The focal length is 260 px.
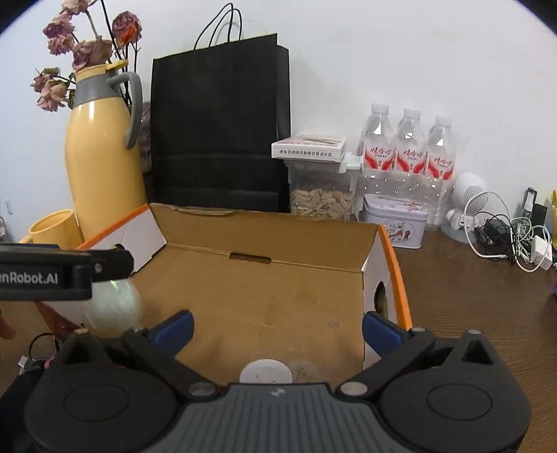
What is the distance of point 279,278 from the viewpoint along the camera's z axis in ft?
1.027

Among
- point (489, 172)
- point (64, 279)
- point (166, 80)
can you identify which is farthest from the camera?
point (489, 172)

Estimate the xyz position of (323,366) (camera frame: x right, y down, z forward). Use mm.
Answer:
(38, 99, 205)

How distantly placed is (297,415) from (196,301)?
249 mm

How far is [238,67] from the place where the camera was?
1.070 feet

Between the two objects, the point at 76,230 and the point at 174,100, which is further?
the point at 174,100

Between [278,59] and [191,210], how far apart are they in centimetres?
26.0

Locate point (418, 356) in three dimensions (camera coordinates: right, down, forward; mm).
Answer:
(45, 34, 70)

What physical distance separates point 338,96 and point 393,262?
361mm

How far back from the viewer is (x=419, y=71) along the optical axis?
1.135ft

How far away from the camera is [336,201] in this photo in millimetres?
386

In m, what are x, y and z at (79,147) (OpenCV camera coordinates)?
(-0.303, -0.157, 0.283)

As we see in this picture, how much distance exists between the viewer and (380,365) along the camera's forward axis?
0.067 metres

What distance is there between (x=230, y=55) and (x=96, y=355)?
43.1cm

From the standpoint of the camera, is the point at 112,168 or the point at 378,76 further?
the point at 378,76

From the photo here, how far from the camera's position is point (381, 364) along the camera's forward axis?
67mm

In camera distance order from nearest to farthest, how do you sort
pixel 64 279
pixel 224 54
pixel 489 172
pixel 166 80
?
pixel 64 279
pixel 224 54
pixel 166 80
pixel 489 172

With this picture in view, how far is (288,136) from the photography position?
411 mm

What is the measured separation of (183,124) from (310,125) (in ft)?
0.773

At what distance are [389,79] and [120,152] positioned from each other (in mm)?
481

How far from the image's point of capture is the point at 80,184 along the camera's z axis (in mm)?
309

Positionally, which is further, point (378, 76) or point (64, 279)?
point (378, 76)

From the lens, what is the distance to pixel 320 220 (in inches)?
11.85
